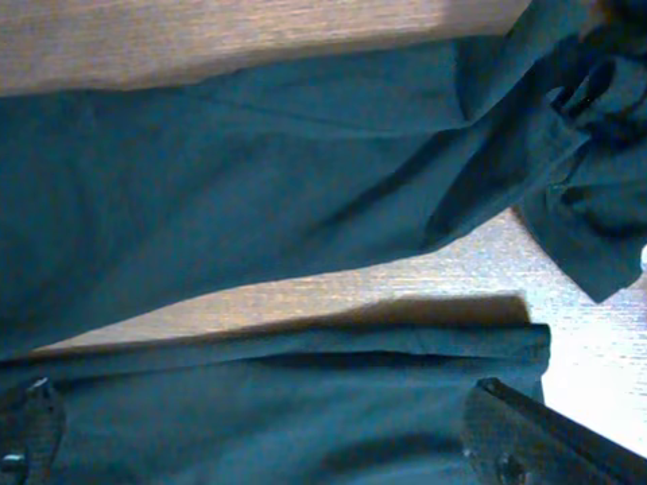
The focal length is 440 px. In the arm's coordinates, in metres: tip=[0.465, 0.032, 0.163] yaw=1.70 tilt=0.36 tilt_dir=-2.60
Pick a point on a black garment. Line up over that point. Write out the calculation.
Black garment: at (47, 213)
Going straight down, the gripper lands at: (304, 271)
Gap right in the picture ≈ -0.164 m
Gap up in the picture ≈ 0.032 m
Picture right, in the arm's axes = (cos(yaw), sin(yaw)) = (cos(1.70), sin(1.70)) = (-0.129, 0.992)
Picture up, in the arm's axes = (-sin(yaw), cos(yaw)) = (-0.992, -0.129)
Move = gap right * picture right + gap up * picture up = -0.164 * (-0.129, 0.992) + 0.032 * (-0.992, -0.129) = (-0.011, -0.167) m
New position = tip + move = (0.465, 0.032) + (-0.011, -0.167) = (0.454, -0.135) m
Distance to move = sqrt((-0.011)^2 + (-0.167)^2) = 0.167 m
Lined up to begin with (within 0.02 m)? 0.167 >= 0.02, so no
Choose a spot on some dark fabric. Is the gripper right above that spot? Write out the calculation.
Dark fabric: at (321, 404)
Going straight down, the gripper lands at: (304, 271)
Gap right in the picture ≈ 0.012 m
Gap up in the picture ≈ -0.081 m
Picture right, in the arm's axes = (cos(yaw), sin(yaw)) = (cos(1.70), sin(1.70)) = (-0.129, 0.992)
Picture up, in the arm's axes = (-sin(yaw), cos(yaw)) = (-0.992, -0.129)
Move = gap right * picture right + gap up * picture up = 0.012 * (-0.129, 0.992) + (-0.081) * (-0.992, -0.129) = (0.079, 0.022) m
New position = tip + move = (0.465, 0.032) + (0.079, 0.022) = (0.544, 0.054) m
Distance to move = sqrt(0.079^2 + 0.022^2) = 0.082 m
Lined up (within 0.02 m)? 0.082 >= 0.02, so no
